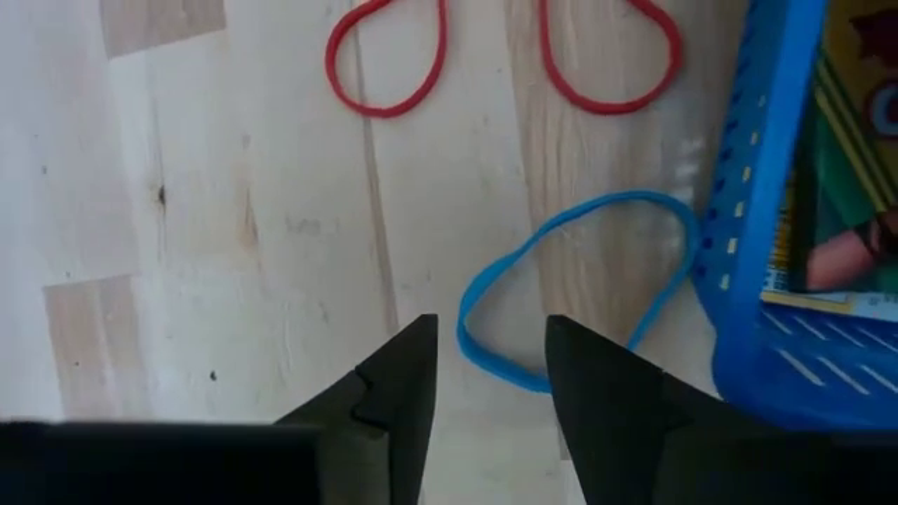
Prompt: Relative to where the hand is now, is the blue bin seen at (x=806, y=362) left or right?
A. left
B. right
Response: B. right

